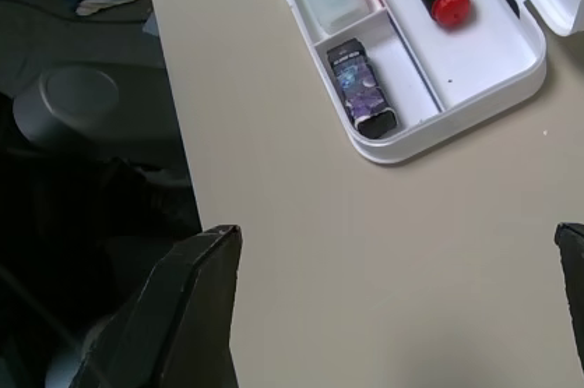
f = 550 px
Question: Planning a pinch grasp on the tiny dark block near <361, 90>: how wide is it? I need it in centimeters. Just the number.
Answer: 1.7

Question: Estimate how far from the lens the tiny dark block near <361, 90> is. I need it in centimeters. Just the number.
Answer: 22.8

